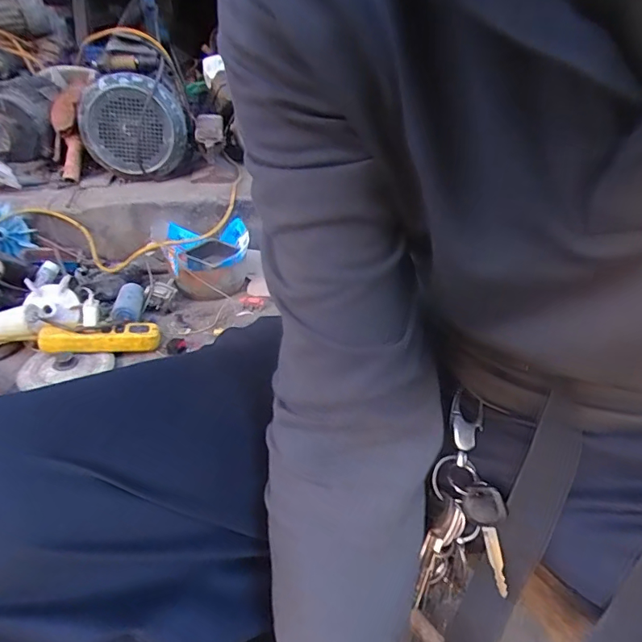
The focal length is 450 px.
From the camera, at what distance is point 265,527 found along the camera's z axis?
0.906 feet

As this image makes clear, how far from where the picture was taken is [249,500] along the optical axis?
268mm

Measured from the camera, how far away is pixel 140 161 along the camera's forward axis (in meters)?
1.12

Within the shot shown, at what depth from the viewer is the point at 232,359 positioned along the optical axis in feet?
1.05

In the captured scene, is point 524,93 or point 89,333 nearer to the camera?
point 524,93

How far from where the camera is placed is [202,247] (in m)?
1.06

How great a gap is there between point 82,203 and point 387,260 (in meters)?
1.07

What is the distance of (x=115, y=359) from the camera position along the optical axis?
0.82 m

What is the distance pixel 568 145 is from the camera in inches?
7.29

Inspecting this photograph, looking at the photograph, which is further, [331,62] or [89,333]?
[89,333]

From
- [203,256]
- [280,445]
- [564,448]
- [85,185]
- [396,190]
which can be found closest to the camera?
[396,190]

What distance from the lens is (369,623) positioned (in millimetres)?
254

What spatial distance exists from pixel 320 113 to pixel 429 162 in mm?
56

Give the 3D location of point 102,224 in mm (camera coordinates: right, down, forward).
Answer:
(-523, -231, 1090)

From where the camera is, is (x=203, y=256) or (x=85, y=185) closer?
(x=203, y=256)

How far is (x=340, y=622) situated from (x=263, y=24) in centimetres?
30.4

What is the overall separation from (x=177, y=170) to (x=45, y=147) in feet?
1.05

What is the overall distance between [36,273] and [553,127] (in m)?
1.08

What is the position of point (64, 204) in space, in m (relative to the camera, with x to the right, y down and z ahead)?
(-0.593, -0.269, 1.050)

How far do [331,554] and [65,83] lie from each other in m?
1.50

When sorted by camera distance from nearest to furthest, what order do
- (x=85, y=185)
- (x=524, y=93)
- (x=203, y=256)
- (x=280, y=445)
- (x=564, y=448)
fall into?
(x=524, y=93) → (x=280, y=445) → (x=564, y=448) → (x=203, y=256) → (x=85, y=185)

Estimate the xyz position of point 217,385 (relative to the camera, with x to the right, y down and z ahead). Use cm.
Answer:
(-6.8, 4.3, 30.0)

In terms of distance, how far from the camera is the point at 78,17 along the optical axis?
1.99m
